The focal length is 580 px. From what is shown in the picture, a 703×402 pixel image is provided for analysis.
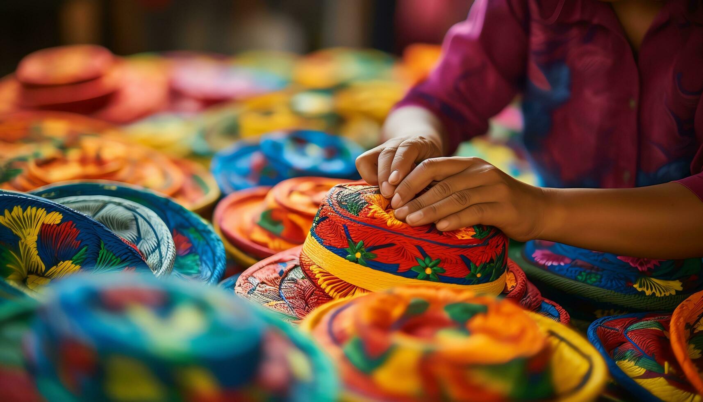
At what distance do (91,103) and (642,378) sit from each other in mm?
1824

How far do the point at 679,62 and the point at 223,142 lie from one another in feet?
4.05

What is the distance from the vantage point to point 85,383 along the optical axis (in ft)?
1.40

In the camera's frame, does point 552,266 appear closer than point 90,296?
No

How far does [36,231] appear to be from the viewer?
31.2 inches

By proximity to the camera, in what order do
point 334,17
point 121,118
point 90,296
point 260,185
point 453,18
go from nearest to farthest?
point 90,296, point 260,185, point 121,118, point 453,18, point 334,17

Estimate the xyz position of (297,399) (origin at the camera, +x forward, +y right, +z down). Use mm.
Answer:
(482, -45, 165)

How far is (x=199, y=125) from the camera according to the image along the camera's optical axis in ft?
6.08

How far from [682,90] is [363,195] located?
23.4 inches

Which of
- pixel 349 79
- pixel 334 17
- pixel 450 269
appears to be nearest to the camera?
pixel 450 269

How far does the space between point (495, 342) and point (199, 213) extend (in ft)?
2.79

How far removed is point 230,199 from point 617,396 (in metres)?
0.84

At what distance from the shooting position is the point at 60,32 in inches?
170

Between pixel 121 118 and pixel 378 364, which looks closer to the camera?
pixel 378 364

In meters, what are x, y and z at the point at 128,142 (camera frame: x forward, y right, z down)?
(1.58, -0.61, -0.16)

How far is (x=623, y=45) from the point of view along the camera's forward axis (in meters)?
1.07

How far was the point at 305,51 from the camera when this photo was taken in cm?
484

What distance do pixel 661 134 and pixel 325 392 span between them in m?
0.86

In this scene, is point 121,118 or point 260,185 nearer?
point 260,185

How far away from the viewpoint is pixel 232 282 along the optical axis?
3.27 feet

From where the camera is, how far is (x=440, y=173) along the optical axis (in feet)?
2.90

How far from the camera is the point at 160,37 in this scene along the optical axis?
5.08 metres

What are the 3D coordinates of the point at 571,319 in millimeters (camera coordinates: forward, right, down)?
(1026, 389, 209)
